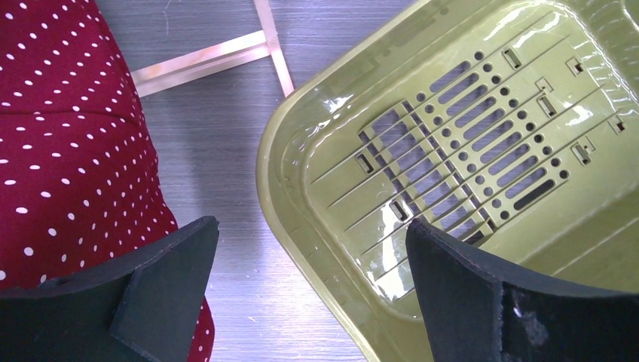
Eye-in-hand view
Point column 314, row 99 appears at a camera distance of 24.1cm.
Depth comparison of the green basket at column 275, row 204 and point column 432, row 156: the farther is point column 432, row 156.
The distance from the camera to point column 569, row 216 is 35.2cm.
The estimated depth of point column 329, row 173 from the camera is 36.3cm.
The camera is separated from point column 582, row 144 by 34.9cm.
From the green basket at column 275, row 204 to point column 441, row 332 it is 13.9cm.
